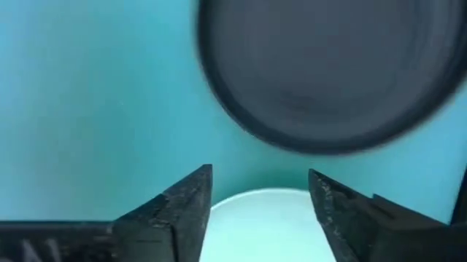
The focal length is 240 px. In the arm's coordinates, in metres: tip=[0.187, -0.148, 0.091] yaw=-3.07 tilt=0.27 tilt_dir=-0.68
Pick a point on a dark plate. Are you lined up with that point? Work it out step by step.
Dark plate: pixel (331, 71)
Spot straight below the gripper: (268, 136)
Gap right in the picture ≈ 0.046 m
Gap up in the picture ≈ 0.052 m
Picture right, in the arm's axes = (cos(yaw), sin(yaw)) = (cos(-3.07), sin(-3.07)) = (-0.997, -0.072)
Picture up, in the arm's axes = (-sin(yaw), cos(yaw)) = (0.072, -0.997)
Move = gap right × picture right + gap up × picture up = 0.046 × (-0.997, -0.072) + 0.052 × (0.072, -0.997) = (-0.042, -0.055) m
New position = tip + move = (0.187, -0.148) + (-0.042, -0.055) = (0.145, -0.203) m
Length of the move = √((-0.042)² + (-0.055)²) = 0.069 m
Lined up (within 0.02 m)? 0.069 ≥ 0.02, so no
